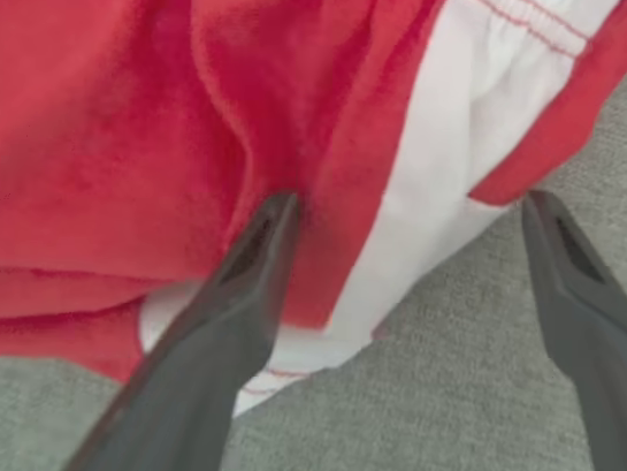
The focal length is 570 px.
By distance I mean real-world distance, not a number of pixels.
point [209, 33] to point [171, 203] dist: 2.9 cm
point [351, 55] z-depth: 8.5 cm
point [283, 218] range from camera: 9.3 cm
point [171, 203] depth estimate: 9.9 cm
